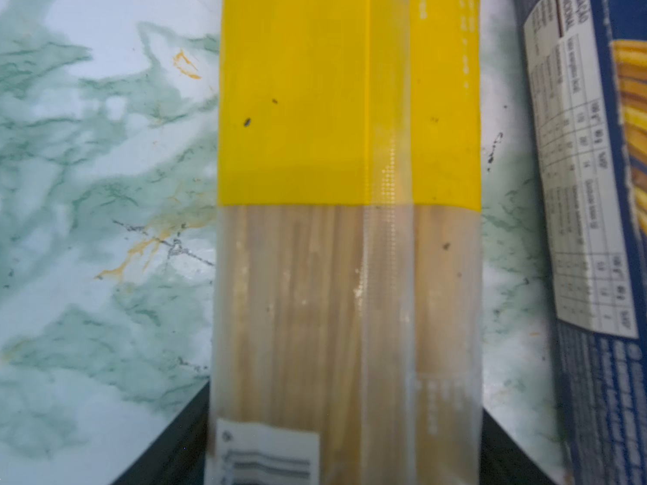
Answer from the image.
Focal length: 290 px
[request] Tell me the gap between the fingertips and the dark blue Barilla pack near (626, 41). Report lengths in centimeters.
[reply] around 12.8 centimeters
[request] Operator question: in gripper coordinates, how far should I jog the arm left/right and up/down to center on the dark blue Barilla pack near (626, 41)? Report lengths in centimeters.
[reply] 8.3 centimeters to the right; 9.3 centimeters up
